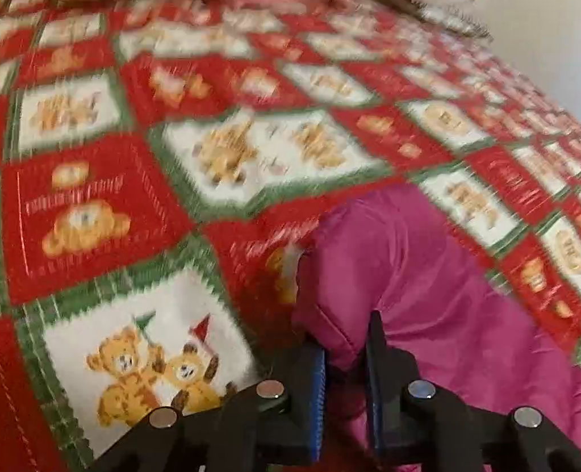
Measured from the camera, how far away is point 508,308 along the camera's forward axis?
0.538 ft

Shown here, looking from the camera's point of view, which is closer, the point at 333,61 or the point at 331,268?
the point at 331,268

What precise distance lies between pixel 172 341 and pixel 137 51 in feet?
0.897

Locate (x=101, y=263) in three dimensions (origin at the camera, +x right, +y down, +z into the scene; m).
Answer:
(-0.082, 0.012, 0.136)

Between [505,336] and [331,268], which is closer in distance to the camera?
[331,268]

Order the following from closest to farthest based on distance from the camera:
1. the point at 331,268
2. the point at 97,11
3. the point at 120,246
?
the point at 331,268, the point at 120,246, the point at 97,11

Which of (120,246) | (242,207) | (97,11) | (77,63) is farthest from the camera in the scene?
(97,11)

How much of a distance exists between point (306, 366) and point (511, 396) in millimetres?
113

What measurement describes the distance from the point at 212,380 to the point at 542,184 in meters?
0.386

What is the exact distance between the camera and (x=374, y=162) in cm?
24.7

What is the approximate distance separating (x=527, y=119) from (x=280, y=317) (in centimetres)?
58.3

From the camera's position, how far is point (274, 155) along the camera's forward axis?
21.7cm

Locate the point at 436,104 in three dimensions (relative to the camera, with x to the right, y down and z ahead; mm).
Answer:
(168, -156, 369)

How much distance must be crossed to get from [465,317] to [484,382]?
0.110ft

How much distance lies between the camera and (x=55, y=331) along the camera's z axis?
110 millimetres

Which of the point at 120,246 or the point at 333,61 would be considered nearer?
the point at 120,246

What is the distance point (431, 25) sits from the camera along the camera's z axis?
80.7 centimetres

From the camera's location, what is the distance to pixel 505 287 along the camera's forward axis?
0.649 ft

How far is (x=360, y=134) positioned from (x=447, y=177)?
79 mm

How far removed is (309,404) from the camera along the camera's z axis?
0.074 metres

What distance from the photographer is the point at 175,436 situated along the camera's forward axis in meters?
0.062

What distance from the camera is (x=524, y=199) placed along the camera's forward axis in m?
0.282

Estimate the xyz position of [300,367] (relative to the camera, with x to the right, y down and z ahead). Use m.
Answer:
(0.002, 0.035, 0.088)
